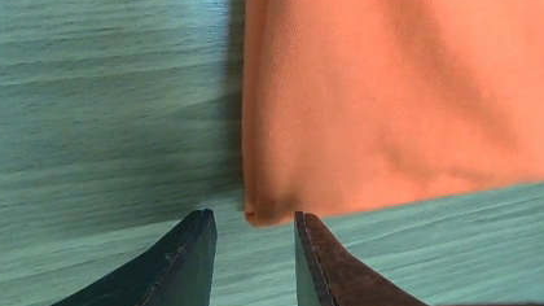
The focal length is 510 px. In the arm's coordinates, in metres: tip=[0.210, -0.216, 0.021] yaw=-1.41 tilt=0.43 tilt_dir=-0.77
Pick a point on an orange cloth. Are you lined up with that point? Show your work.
Orange cloth: at (466, 11)
Where the gripper would land: (249, 214)
Error right in the picture ≈ 0.056 m
Error up in the picture ≈ 0.058 m
Picture right, in the arm's axes = (cos(yaw), sin(yaw)) = (cos(-1.41), sin(-1.41)) = (0.160, -0.987)
Picture up, in the arm's axes = (-sin(yaw), cos(yaw)) = (0.987, 0.160)
Move = error right * picture right + error up * picture up = 0.056 * (0.160, -0.987) + 0.058 * (0.987, 0.160) = (0.066, -0.046) m
New position = tip + move = (0.210, -0.216) + (0.066, -0.046) = (0.276, -0.262) m
Distance to move = sqrt(0.066^2 + (-0.046)^2) = 0.080 m
Lined up (within 0.02 m)? 0.080 >= 0.02, so no
